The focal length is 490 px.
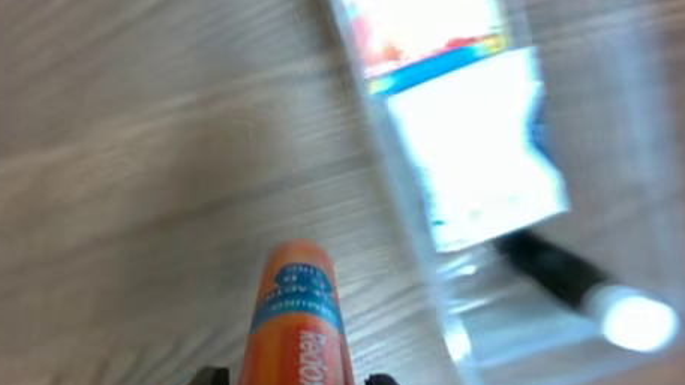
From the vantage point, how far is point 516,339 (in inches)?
15.43

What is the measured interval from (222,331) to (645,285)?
33.1 cm

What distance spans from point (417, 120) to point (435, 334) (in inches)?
6.89

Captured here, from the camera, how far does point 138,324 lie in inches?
13.53

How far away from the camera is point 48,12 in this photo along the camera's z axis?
297 mm

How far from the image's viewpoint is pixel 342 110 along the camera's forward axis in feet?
1.11

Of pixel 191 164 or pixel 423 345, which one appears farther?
pixel 423 345

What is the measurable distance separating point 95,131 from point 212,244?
0.11m

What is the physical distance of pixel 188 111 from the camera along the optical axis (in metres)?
0.32

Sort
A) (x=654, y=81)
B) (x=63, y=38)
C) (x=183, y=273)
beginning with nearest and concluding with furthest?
(x=63, y=38)
(x=183, y=273)
(x=654, y=81)

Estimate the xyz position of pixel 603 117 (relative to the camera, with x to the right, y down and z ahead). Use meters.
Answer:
(0.184, -0.053, 0.368)

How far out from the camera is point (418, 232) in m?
0.36

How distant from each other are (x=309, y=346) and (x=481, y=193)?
9.43 inches

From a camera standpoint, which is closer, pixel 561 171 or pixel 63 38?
pixel 63 38

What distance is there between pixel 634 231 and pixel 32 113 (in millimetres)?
442

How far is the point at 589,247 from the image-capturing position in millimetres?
387

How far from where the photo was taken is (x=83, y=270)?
1.083 feet

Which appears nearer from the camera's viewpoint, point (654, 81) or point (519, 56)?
point (519, 56)

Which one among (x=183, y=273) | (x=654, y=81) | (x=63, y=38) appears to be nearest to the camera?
(x=63, y=38)

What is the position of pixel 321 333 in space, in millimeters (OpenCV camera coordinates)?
(-5, 30, 103)

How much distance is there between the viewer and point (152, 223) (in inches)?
13.07

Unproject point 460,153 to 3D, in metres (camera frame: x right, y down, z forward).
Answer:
(0.072, -0.023, 0.309)

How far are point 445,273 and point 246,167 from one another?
168 mm
